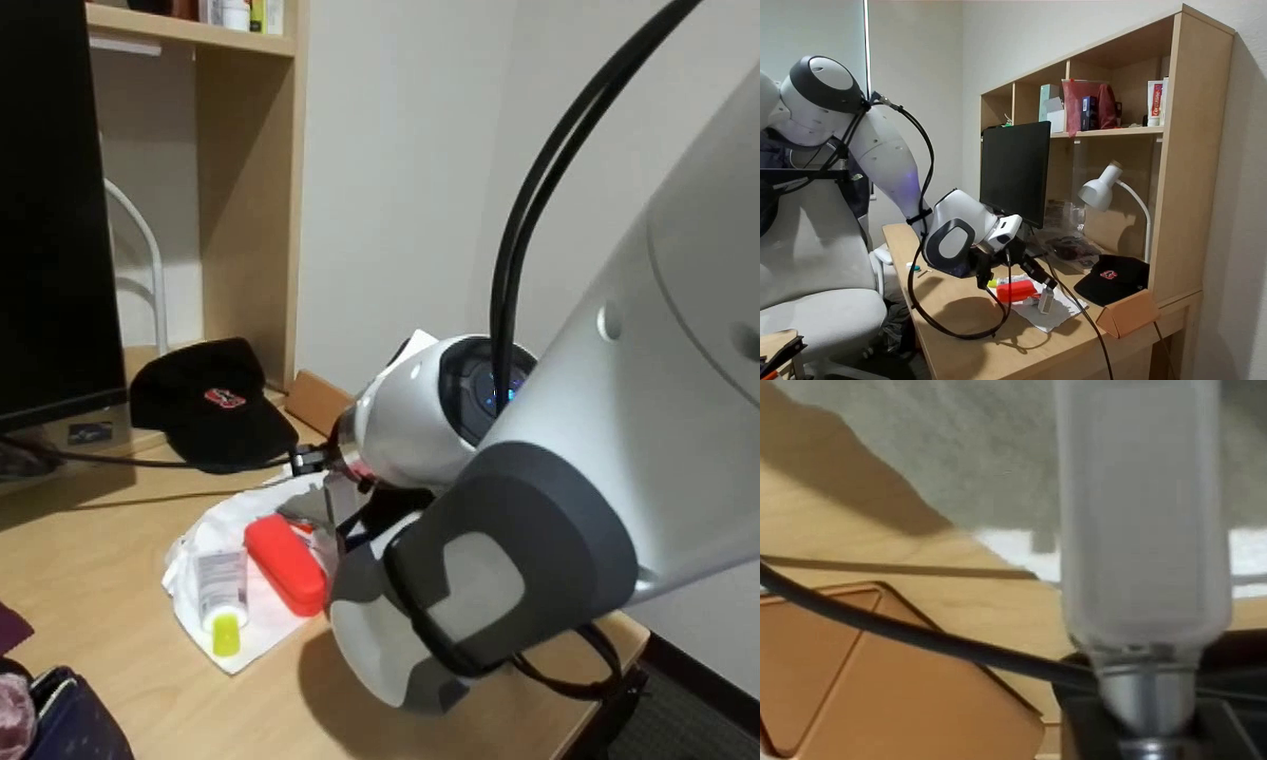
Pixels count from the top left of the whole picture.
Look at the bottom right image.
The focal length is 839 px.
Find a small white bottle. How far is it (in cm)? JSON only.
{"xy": [1144, 499], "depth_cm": 15.9}
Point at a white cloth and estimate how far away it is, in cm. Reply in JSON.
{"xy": [970, 410], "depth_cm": 18.6}
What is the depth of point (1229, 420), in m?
0.184
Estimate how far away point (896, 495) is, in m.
0.228
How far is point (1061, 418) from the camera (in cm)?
16.1
